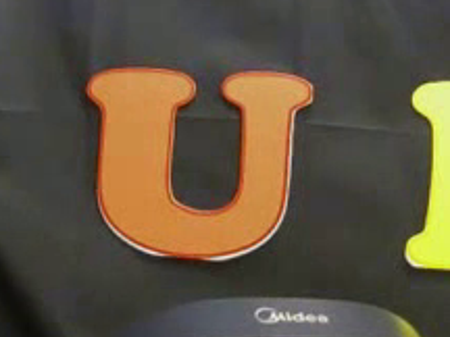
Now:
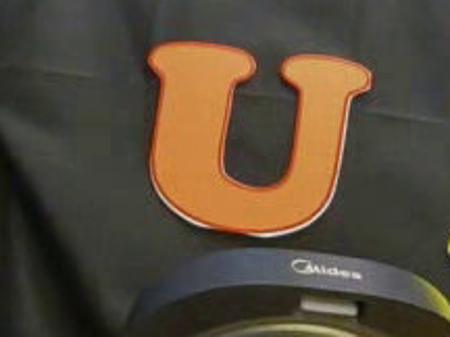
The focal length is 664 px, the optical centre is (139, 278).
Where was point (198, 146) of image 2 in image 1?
[145, 174]
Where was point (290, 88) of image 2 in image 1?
[233, 107]
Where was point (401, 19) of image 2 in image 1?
[338, 27]
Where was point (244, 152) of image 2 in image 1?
[192, 177]
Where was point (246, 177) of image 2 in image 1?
[196, 202]
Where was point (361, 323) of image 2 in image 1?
out of view
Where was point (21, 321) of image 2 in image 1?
out of view
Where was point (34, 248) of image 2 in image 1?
out of view
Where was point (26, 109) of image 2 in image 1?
out of view
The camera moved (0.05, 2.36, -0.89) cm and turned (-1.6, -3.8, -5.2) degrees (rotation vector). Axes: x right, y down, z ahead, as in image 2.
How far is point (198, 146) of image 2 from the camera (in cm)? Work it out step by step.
Same point in image 1: (145, 174)
Lens distortion: too large to triangulate
Depth by eye ≈ 93.7 cm
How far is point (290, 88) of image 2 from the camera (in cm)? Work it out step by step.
Same point in image 1: (233, 107)
Lens distortion: too large to triangulate
Depth by eye ≈ 89.3 cm
